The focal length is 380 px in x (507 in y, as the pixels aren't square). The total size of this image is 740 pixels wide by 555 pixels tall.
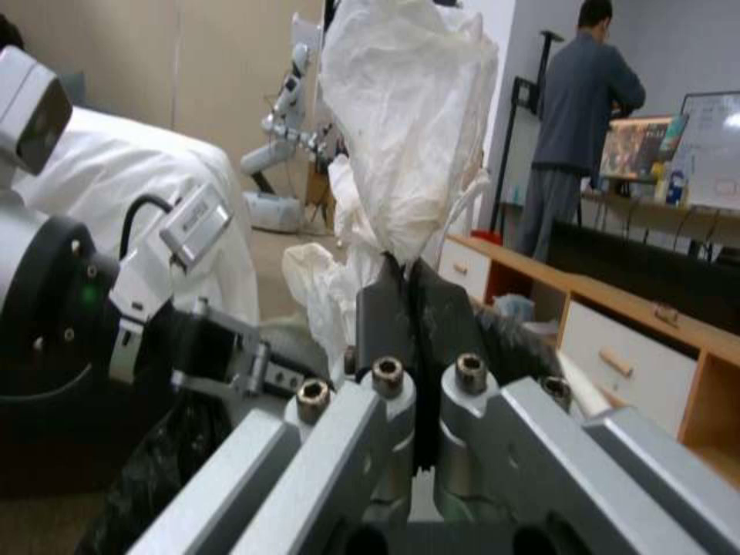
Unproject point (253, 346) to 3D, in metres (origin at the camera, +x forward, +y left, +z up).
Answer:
(0.260, 0.082, -0.035)

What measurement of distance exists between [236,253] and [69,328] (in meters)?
0.470

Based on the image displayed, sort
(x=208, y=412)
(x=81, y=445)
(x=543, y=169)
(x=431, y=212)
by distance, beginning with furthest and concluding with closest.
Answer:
(x=543, y=169) → (x=81, y=445) → (x=208, y=412) → (x=431, y=212)

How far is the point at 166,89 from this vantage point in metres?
3.476

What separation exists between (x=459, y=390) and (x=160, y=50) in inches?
164.83

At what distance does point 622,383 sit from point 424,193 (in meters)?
1.412

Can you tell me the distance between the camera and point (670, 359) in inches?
44.08

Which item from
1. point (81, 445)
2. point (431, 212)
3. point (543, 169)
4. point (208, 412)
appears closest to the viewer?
point (431, 212)

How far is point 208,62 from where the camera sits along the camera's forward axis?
3538mm

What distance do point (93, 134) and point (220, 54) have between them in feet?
11.317

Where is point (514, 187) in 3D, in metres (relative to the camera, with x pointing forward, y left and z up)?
(3.979, -1.513, 0.725)

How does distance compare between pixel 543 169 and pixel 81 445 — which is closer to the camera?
pixel 81 445

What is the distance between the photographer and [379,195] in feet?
0.425

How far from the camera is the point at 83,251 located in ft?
0.774

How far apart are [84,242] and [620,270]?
5.971ft

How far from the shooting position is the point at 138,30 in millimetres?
3365

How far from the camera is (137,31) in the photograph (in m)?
3.365

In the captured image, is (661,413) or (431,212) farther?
(661,413)

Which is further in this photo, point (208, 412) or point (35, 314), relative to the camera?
point (208, 412)

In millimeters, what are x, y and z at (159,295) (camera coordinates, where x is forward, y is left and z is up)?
(252, 143, -8)

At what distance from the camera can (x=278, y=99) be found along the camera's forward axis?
10.924ft

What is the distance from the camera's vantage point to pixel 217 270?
667 mm

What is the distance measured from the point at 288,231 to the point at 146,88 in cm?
166.5
